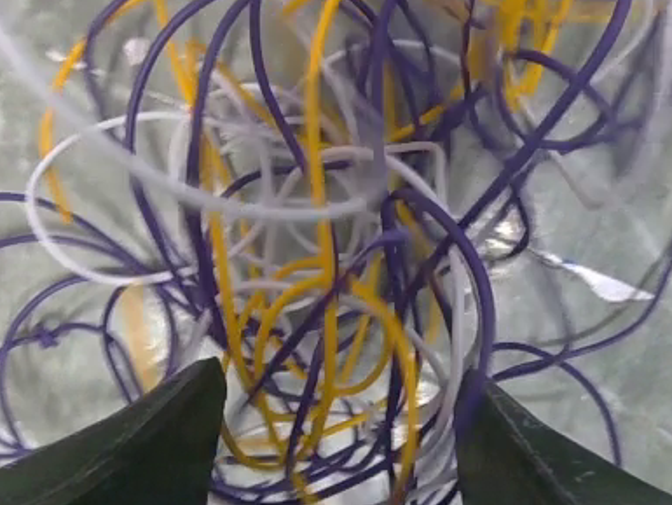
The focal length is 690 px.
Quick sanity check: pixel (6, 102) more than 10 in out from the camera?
no
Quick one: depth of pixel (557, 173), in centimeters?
~17.9 cm
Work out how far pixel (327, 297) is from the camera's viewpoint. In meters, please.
~0.173 m
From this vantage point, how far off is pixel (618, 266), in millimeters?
~186 mm
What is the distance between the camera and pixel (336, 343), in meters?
~0.182 m
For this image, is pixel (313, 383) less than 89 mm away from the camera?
no
